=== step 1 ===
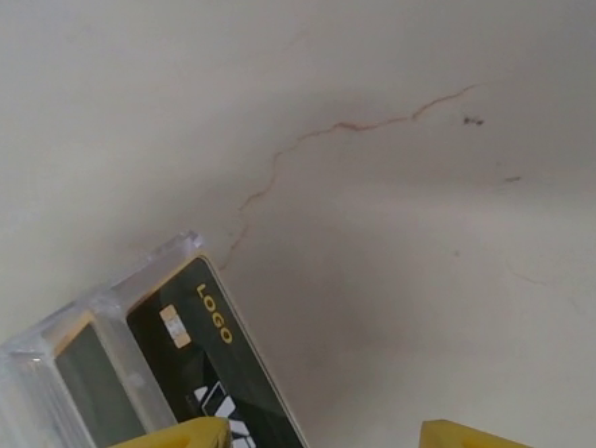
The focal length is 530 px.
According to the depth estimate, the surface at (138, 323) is 13 centimeters from the camera.
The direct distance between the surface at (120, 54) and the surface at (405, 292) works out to 13 centimeters.
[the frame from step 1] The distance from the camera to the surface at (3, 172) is 20 centimeters.
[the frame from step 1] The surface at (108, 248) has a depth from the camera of 19 centimeters.
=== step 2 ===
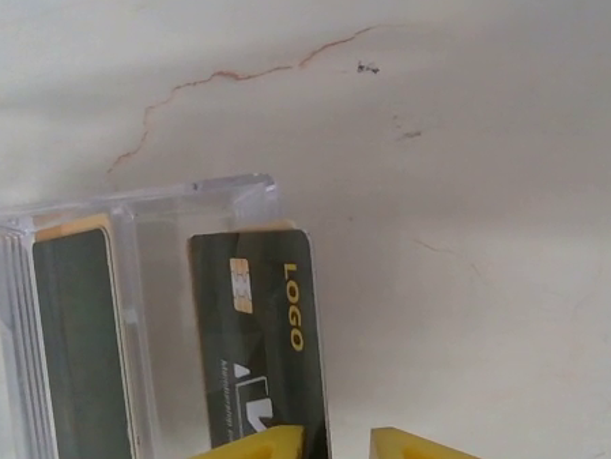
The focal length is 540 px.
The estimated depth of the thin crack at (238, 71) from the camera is 17 centimeters.
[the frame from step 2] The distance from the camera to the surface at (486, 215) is 16 centimeters.
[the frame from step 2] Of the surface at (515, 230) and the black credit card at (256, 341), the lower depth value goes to the black credit card at (256, 341).
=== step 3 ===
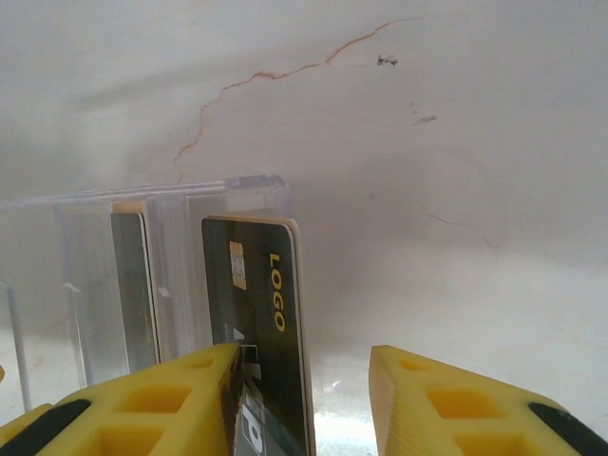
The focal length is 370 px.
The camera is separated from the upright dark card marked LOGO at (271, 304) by 9 centimeters.
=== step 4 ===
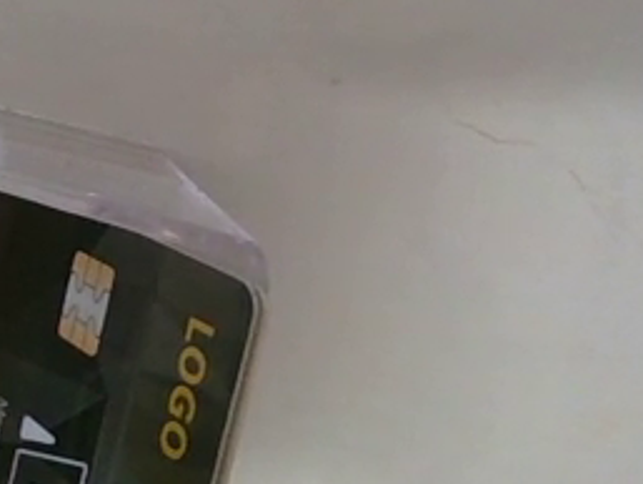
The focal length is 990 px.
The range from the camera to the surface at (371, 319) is 17 centimeters.
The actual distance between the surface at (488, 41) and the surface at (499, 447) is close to 7 centimeters.
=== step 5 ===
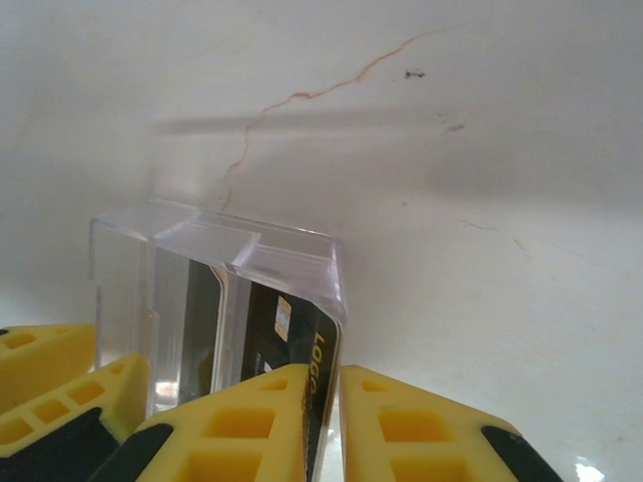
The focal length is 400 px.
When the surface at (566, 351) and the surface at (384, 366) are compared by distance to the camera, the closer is the surface at (566, 351).
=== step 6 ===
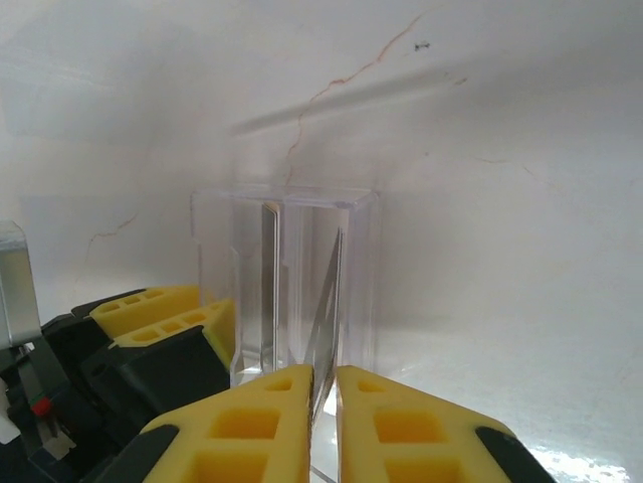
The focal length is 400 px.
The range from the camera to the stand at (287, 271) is 21 centimeters.
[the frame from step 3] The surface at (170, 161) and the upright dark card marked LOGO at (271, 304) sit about 8 centimeters from each other.
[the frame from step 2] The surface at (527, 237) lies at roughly 16 centimeters from the camera.
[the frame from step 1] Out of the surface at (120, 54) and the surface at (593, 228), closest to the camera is the surface at (593, 228).
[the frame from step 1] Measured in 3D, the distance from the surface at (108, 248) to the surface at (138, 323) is 7 centimeters.
